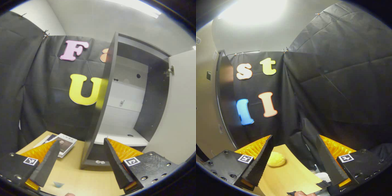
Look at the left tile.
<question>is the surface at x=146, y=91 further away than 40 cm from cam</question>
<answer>Yep.</answer>
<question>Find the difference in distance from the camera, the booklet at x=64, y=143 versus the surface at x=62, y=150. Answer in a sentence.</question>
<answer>How much farther the booklet at x=64, y=143 is than the surface at x=62, y=150 from the camera: 9.4 cm.</answer>
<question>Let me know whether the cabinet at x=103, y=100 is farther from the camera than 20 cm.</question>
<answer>Yep.</answer>
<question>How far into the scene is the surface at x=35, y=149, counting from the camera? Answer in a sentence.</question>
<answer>The distance from the camera to the surface at x=35, y=149 is 8.0 cm.</answer>
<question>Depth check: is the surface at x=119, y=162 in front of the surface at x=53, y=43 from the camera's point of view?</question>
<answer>Yep.</answer>
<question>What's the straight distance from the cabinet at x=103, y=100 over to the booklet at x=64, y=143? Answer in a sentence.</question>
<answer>The actual distance between the cabinet at x=103, y=100 and the booklet at x=64, y=143 is close to 53.0 cm.</answer>
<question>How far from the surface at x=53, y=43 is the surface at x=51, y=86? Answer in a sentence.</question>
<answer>The surface at x=51, y=86 and the surface at x=53, y=43 are 64.4 cm apart.</answer>
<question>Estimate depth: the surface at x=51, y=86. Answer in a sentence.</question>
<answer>The camera sees the surface at x=51, y=86 at a depth of 81.1 cm.</answer>
